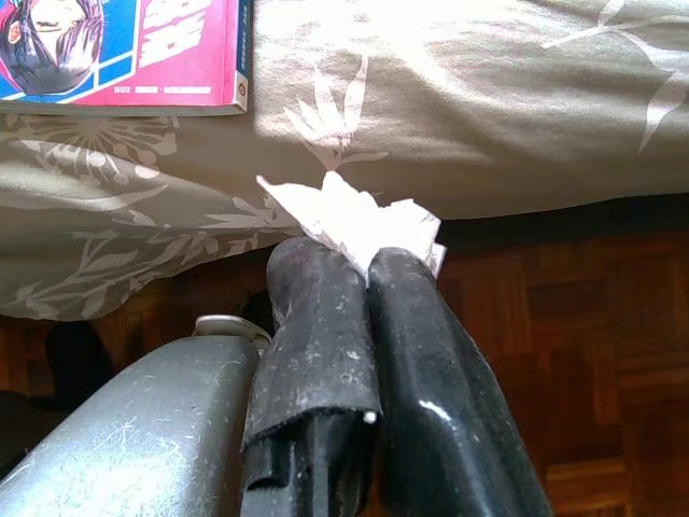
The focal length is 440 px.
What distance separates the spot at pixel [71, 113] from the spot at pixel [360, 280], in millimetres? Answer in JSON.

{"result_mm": 215}

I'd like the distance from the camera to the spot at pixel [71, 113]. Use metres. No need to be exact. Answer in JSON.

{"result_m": 0.21}

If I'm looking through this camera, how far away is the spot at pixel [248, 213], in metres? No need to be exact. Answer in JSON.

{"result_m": 0.27}

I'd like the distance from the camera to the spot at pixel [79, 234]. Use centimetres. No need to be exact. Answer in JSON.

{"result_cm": 27}

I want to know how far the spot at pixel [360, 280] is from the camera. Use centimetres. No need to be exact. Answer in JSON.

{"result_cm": 7}

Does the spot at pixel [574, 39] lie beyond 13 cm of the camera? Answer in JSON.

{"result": true}

